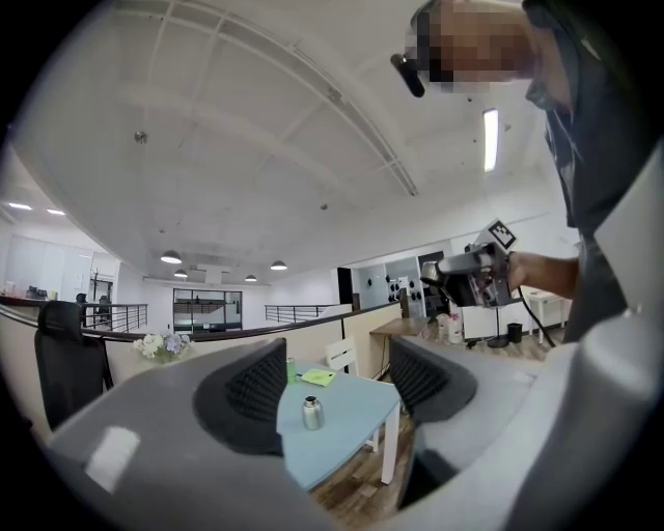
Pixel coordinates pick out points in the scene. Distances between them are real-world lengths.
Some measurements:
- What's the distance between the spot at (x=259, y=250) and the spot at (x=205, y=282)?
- Best guess: 264 cm.
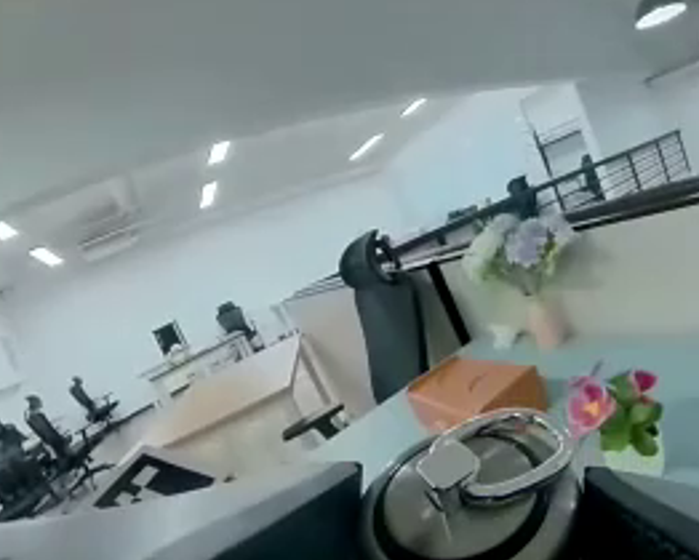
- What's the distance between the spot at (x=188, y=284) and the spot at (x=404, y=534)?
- Best guess: 658 cm.
